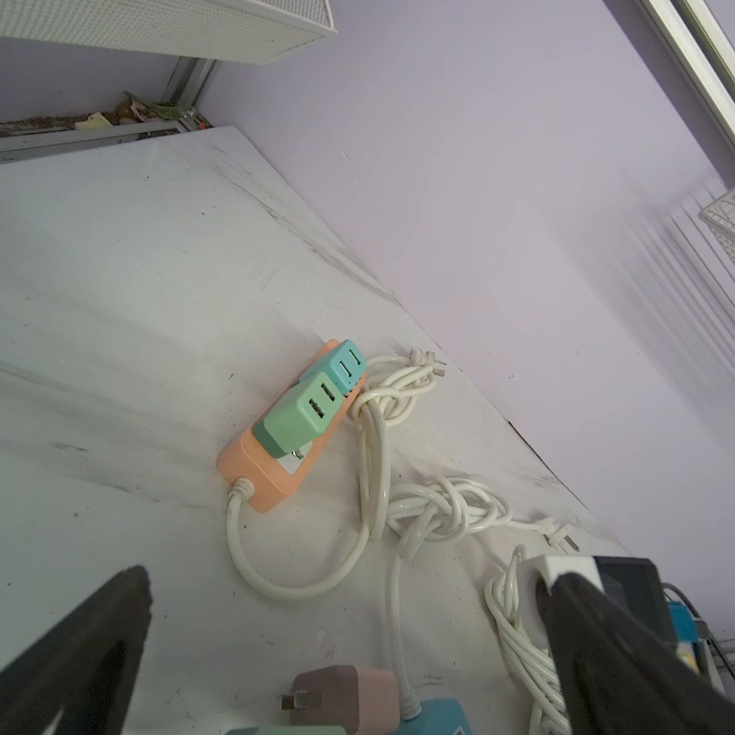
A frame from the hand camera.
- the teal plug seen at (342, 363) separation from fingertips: 203 mm
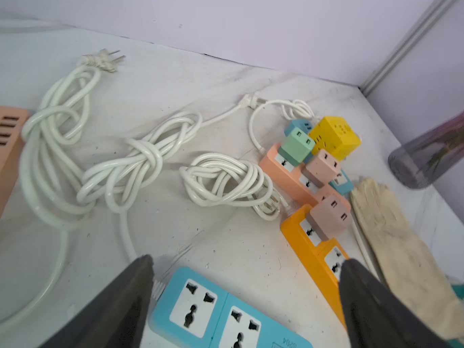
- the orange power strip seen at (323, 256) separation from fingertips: 242 mm
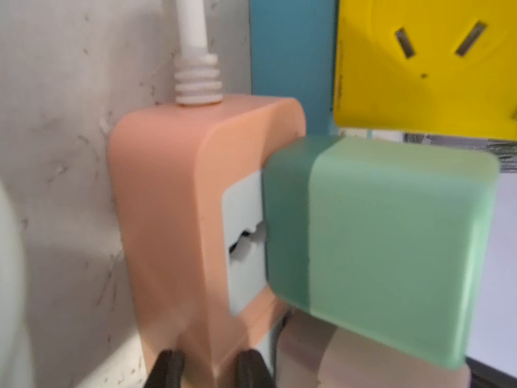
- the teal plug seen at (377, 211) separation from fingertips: 61 mm
